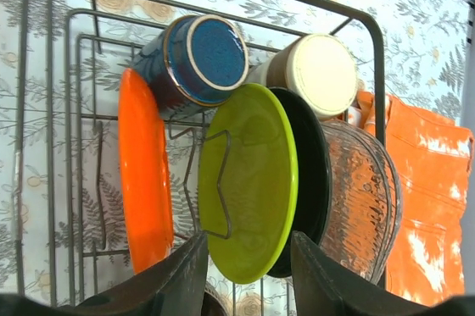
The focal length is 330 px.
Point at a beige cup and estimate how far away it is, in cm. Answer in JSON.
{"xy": [315, 71], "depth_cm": 25.3}
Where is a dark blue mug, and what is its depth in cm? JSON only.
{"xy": [192, 58], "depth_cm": 21.0}
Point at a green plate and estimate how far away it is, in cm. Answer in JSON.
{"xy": [248, 177], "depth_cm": 23.1}
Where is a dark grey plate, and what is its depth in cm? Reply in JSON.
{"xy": [313, 185], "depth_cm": 20.9}
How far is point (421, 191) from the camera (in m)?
0.412
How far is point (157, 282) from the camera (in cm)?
9.0
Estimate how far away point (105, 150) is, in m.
0.286
